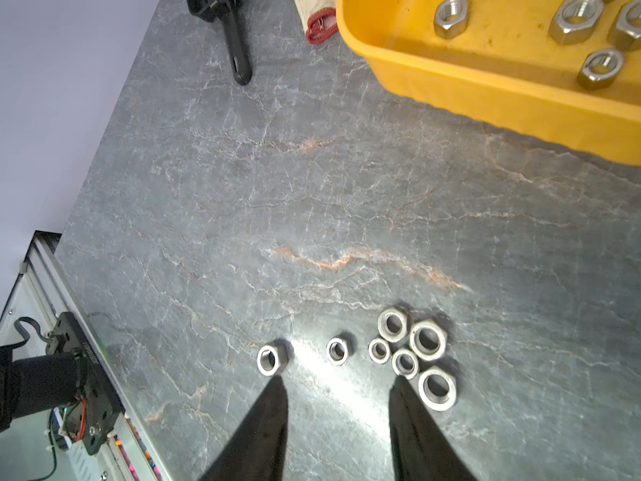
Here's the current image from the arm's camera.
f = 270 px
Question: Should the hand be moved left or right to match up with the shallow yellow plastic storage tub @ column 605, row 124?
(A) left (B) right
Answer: (B) right

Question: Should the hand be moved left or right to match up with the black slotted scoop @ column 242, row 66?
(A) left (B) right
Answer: (A) left

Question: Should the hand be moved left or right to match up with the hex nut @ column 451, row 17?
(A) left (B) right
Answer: (B) right

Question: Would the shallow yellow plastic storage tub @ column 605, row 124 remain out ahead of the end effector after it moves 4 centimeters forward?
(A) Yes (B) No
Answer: (A) Yes

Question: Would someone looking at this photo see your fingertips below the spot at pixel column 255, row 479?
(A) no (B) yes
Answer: (A) no

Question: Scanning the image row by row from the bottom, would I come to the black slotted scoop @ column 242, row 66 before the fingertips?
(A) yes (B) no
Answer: (B) no

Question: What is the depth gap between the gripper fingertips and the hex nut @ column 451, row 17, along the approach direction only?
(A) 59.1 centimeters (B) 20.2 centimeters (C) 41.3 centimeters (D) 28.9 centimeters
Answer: (B) 20.2 centimeters

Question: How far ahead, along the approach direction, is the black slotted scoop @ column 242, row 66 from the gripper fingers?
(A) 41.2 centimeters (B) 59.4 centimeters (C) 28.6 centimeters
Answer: (C) 28.6 centimeters

